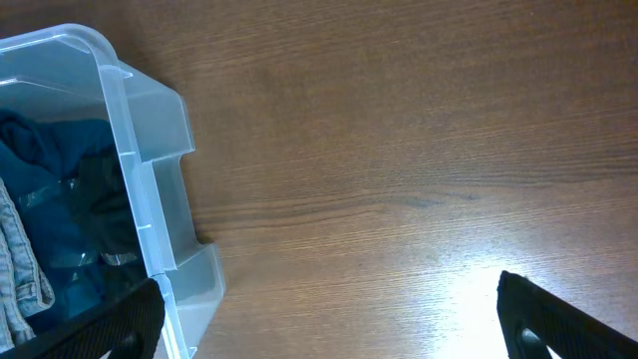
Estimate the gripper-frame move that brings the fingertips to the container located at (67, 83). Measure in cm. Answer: 21.3 centimetres left, 3.2 centimetres up, 20.7 centimetres forward
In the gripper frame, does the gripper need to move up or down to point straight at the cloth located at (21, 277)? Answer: down
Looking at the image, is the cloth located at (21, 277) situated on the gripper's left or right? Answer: left
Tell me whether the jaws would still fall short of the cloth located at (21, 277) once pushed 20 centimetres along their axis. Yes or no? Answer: no
